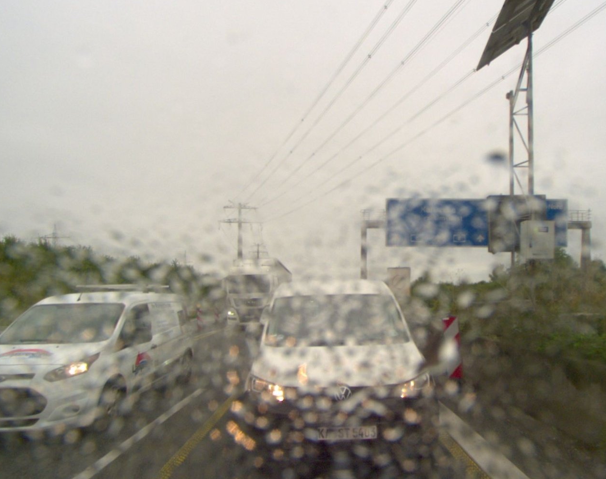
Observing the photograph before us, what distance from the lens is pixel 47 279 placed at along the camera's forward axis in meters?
33.8

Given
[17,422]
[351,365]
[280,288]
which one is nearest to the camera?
[351,365]

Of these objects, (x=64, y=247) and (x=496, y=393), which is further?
(x=64, y=247)

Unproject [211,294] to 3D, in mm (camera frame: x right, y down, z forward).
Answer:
(-14468, 9026, 70169)

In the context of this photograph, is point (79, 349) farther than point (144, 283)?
No

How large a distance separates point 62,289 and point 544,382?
36.0m

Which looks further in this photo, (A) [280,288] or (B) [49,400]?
(A) [280,288]

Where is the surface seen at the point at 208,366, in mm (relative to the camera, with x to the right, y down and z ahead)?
(-2387, 3251, 10884)

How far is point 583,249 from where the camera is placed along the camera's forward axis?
38.8m

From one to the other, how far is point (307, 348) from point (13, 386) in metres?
3.29

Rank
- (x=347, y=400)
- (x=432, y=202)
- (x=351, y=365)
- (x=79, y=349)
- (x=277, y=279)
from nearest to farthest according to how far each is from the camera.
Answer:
1. (x=347, y=400)
2. (x=351, y=365)
3. (x=79, y=349)
4. (x=277, y=279)
5. (x=432, y=202)

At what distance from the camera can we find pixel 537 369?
520 cm

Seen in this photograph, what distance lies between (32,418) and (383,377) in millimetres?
3660

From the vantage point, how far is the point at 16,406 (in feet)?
14.8

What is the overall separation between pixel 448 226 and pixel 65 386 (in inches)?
1470

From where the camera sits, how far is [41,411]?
4538mm

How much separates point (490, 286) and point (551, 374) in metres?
67.9

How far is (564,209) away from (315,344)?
132ft

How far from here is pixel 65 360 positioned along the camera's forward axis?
207 inches

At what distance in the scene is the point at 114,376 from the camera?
5387mm

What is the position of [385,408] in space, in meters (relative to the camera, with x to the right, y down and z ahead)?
(0.67, 1.34, 3.32)

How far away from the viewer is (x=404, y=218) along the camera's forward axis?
3897 cm

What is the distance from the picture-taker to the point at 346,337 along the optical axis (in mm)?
5470
